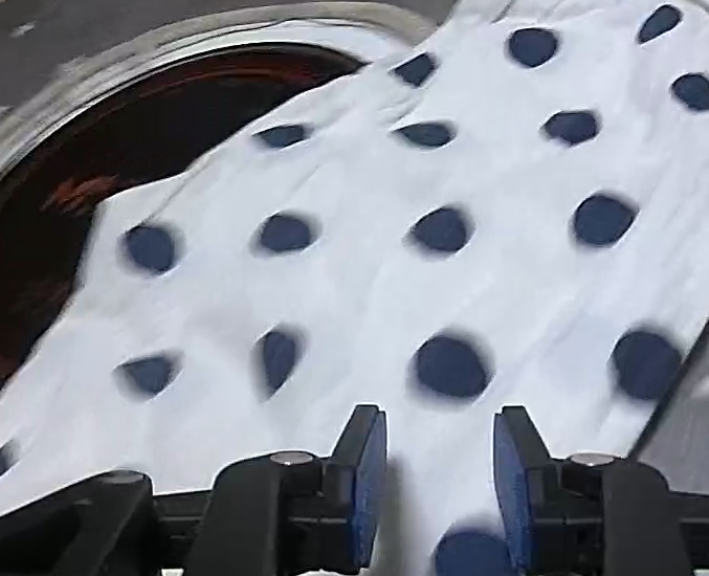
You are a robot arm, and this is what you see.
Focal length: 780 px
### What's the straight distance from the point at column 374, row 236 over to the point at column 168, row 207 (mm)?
82 mm

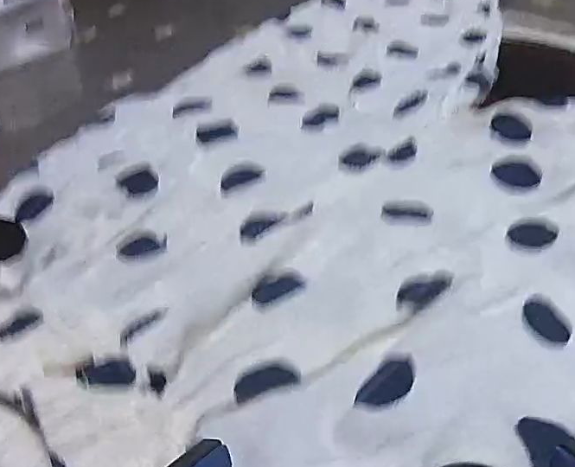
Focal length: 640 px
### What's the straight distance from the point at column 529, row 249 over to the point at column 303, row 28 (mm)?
289 mm

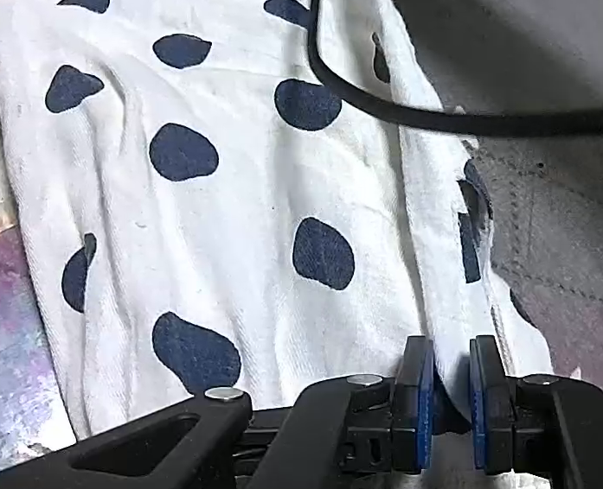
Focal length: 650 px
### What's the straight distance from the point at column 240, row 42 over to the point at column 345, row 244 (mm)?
94 mm

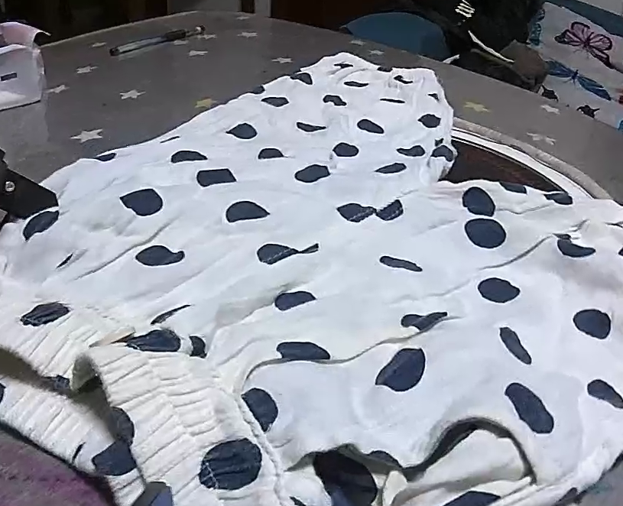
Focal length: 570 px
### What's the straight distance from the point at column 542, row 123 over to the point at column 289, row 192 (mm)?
355 mm

